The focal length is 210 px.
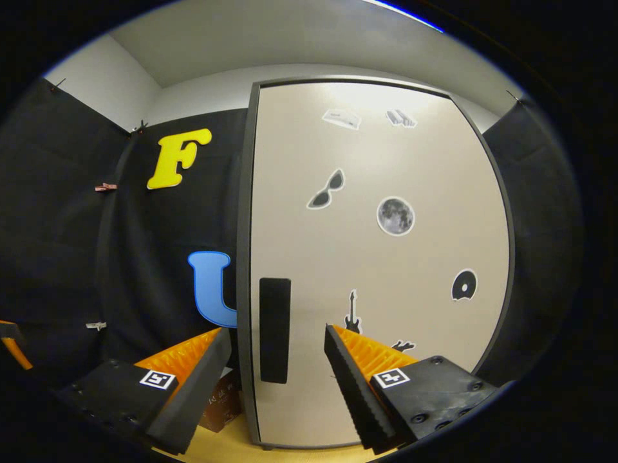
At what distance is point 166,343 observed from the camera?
53.6 centimetres

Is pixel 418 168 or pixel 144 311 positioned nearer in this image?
pixel 418 168

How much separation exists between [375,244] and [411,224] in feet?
0.167

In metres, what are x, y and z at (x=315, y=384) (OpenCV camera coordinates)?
(0.017, 0.199, 0.177)

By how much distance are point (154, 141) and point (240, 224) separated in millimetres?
973

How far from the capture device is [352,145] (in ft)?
0.753

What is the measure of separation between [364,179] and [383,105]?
161mm

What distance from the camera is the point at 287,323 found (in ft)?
0.610

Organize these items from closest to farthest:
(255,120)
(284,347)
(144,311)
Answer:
(284,347), (255,120), (144,311)

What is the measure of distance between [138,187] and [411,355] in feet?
3.437

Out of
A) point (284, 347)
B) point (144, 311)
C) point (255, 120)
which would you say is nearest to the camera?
point (284, 347)

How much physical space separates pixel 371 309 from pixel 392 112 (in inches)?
11.64

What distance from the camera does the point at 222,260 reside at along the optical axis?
0.599 meters

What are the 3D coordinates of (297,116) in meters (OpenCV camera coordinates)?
(-0.009, -0.181, 0.244)

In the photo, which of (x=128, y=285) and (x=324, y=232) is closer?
(x=324, y=232)

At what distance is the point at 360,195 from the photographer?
0.217 meters

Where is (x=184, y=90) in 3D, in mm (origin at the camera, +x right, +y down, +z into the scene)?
(-864, -1236, 995)

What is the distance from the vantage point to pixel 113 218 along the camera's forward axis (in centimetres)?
58.3

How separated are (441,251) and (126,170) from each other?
1.165 metres

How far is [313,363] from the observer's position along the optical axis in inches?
7.23

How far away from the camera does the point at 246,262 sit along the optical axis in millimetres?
208

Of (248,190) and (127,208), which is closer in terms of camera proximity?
(248,190)

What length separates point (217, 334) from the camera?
0.117 meters
